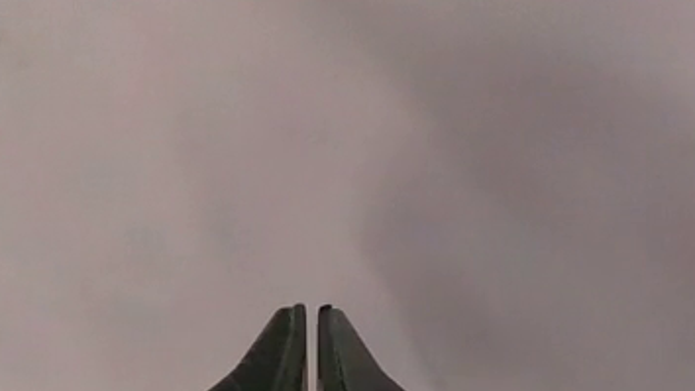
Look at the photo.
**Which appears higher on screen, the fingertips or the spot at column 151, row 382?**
the fingertips

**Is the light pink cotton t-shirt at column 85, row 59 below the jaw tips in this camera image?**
no

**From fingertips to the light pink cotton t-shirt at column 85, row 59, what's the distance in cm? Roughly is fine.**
9

